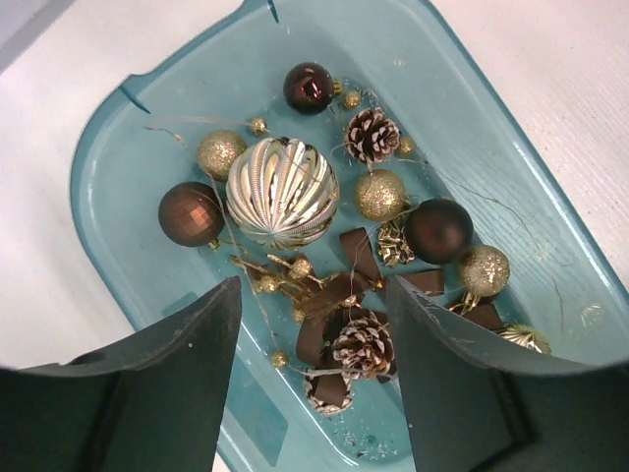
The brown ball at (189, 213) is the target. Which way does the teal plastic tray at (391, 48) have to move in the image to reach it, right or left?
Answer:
left
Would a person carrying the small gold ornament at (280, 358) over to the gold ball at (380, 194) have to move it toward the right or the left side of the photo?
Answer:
right
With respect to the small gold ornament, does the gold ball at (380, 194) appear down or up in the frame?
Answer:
up
